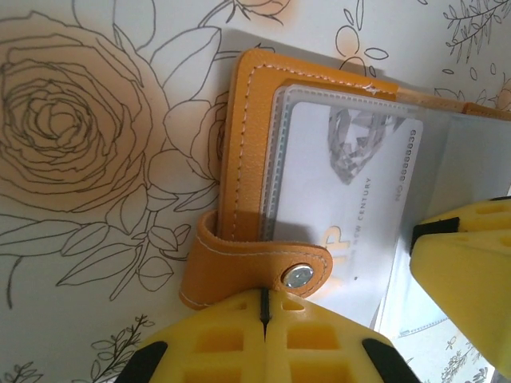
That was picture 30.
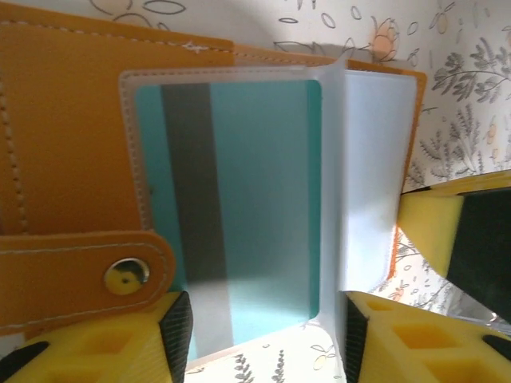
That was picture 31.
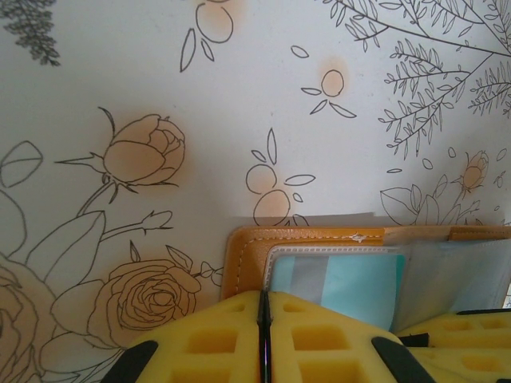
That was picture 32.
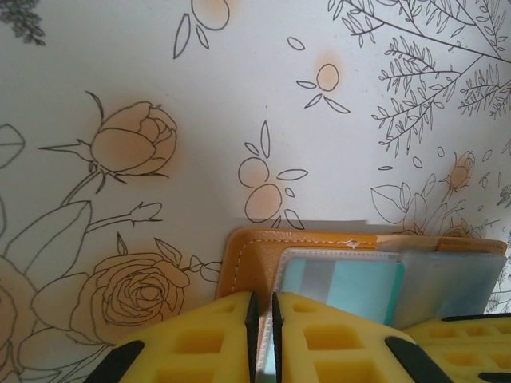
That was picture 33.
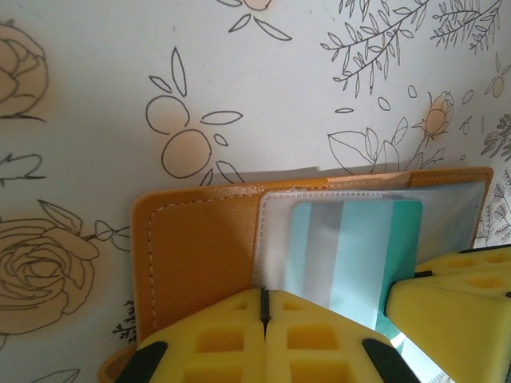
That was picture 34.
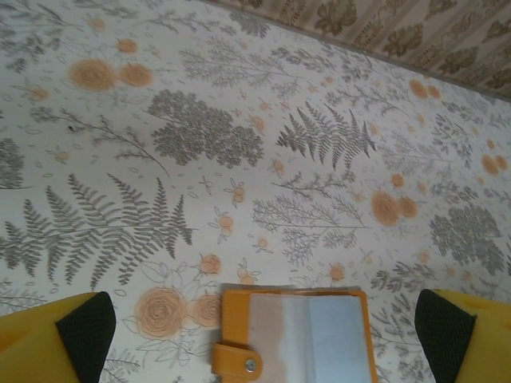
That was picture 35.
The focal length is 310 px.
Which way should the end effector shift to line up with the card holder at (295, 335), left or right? right
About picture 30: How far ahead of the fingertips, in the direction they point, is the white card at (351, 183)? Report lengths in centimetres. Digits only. 2.0
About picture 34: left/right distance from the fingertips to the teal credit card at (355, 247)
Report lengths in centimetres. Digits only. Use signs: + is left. -3.1
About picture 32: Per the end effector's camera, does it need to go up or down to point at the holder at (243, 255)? up
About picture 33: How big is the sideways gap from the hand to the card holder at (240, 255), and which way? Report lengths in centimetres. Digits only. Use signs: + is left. 0.7
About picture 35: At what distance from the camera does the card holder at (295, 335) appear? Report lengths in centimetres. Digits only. 28.2
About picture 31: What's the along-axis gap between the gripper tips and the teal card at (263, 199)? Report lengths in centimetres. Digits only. 2.1
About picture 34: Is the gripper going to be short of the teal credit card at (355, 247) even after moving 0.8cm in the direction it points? yes
